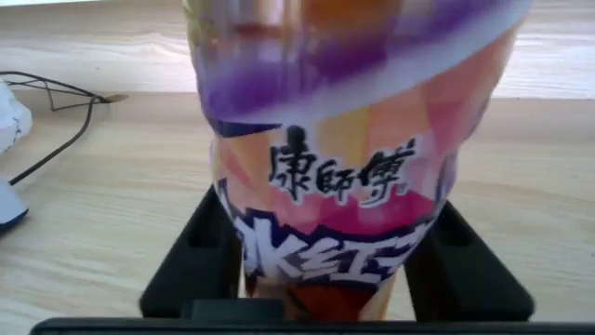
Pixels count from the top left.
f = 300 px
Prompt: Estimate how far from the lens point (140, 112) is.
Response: approximately 47.9 centimetres

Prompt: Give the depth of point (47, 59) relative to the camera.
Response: approximately 58.6 centimetres

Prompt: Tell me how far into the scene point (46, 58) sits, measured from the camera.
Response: approximately 58.7 centimetres

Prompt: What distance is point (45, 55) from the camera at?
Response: approximately 58.3 centimetres

